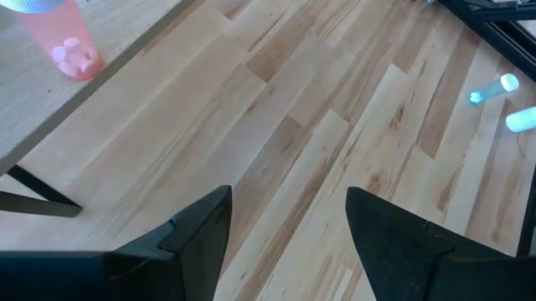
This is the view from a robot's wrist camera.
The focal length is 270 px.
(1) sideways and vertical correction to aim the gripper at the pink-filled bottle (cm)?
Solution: Left: 10.0 cm, up: 7.0 cm
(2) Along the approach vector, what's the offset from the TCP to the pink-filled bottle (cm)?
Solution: Approx. 2.7 cm
